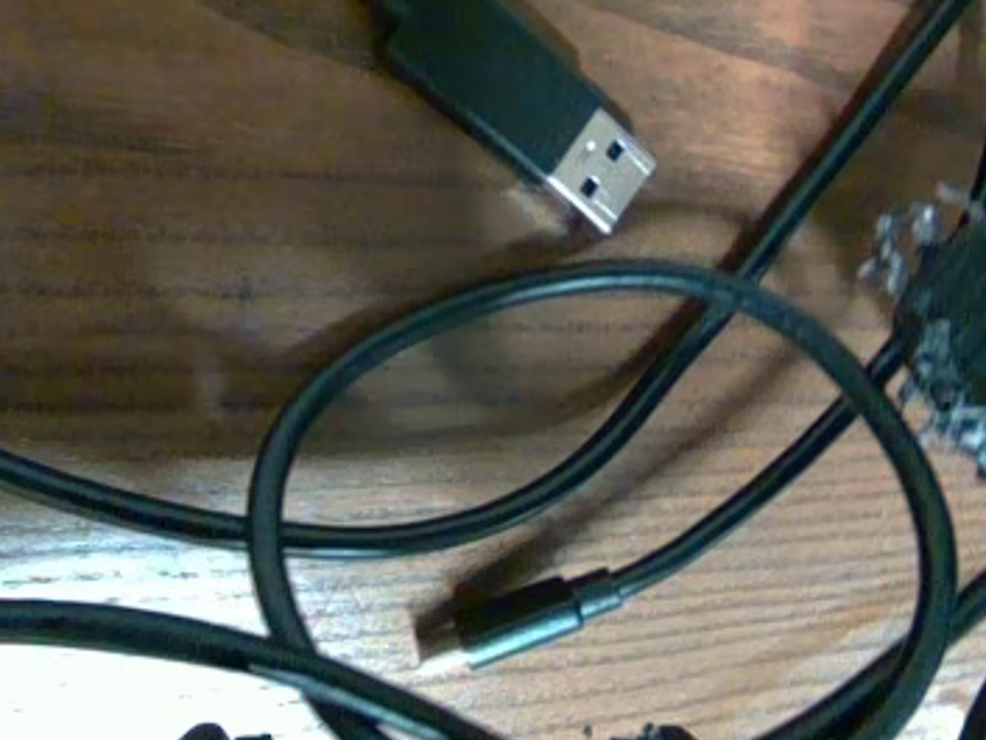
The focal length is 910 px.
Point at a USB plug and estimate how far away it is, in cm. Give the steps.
Position in the image: (484, 62)
Edge pixels: (453, 119), (537, 22)
Size in pixels = sqrt((537 - 453)**2 + (119 - 22)**2) = 128 px
Actual size ~ 1.6 cm
Depth = focal length * actual size / size in pixels = 910 * 1.6 / 128 = 11.4 cm
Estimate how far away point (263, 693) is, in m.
0.134
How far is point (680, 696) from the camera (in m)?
0.163
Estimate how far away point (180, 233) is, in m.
0.112
